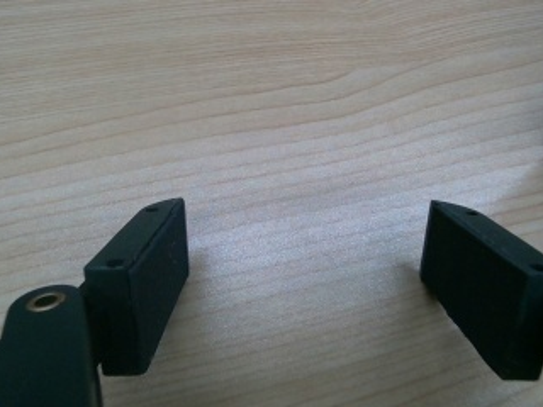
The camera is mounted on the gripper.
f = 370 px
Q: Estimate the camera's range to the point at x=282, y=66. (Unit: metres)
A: about 0.15 m
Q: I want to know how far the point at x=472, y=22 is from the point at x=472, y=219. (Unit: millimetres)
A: about 128 mm
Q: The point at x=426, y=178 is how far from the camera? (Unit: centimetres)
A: about 12 cm
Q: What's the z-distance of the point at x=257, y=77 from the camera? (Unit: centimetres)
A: about 15 cm
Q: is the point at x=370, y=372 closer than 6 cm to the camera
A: no
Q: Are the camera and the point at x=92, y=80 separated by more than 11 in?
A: no
